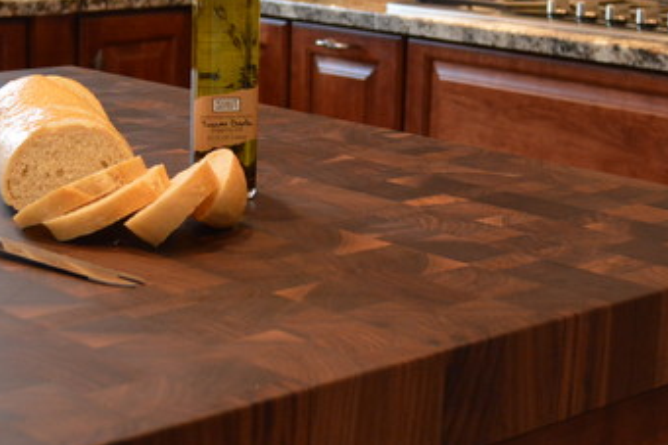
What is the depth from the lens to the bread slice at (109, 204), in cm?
117.3
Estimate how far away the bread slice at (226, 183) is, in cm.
119.9
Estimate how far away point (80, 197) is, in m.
1.195
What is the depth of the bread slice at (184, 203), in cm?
116.0
